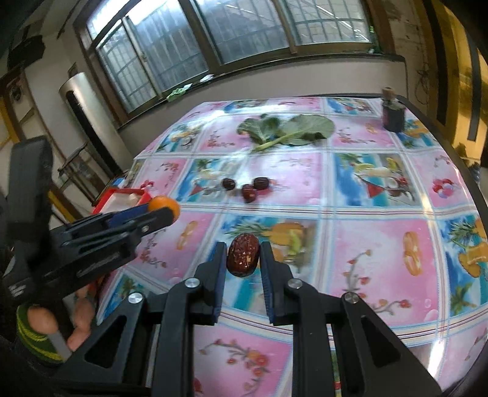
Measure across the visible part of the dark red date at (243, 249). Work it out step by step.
True span ≈ 3.0 cm
Endpoints: (240, 277), (246, 232)
Span in the image = sqrt((246 - 240)^2 + (277 - 232)^2) = 45 px
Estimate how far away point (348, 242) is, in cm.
17.8
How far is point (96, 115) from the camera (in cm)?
134.8
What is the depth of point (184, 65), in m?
1.30
